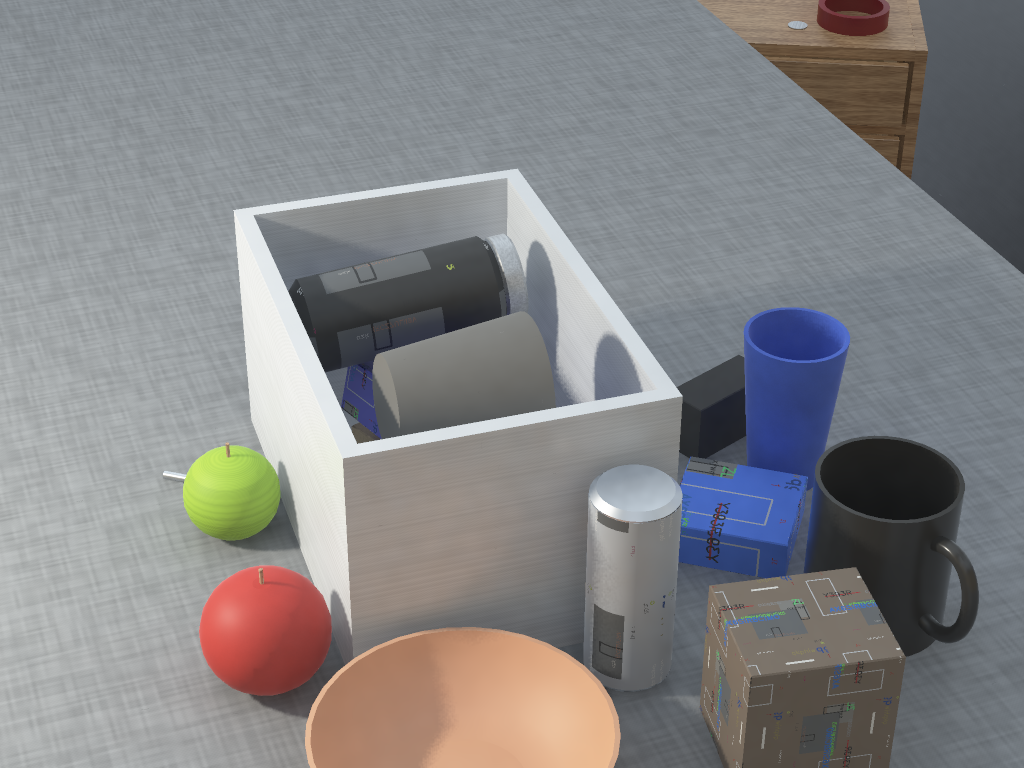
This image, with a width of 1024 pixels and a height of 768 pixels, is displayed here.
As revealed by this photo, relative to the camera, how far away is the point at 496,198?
1.331m

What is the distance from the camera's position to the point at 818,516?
3.756ft

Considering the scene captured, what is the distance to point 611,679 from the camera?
3.714 ft

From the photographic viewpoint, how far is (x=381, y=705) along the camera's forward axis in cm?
110.0

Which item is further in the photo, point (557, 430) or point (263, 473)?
point (263, 473)

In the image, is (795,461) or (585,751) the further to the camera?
(795,461)

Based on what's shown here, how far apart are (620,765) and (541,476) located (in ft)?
0.557

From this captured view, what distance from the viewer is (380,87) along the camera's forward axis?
1852 millimetres

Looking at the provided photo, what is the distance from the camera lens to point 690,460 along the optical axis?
1.286 m

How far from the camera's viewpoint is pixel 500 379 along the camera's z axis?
1.106 metres

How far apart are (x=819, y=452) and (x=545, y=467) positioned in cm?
27.3

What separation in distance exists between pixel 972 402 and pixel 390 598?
0.512m

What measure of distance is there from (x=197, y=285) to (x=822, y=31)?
120.7cm

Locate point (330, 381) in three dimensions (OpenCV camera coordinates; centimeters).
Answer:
(-12.9, -0.2, 136.8)

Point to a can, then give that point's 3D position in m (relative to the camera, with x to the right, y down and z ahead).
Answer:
(631,576), at (0.068, 0.109, 1.086)

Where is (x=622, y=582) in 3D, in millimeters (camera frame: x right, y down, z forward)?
(63, 113, 1090)

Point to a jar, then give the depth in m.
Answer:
(408, 298), 1.231 m

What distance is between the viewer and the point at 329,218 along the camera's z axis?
51.07 inches

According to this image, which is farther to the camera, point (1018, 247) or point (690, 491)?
point (1018, 247)
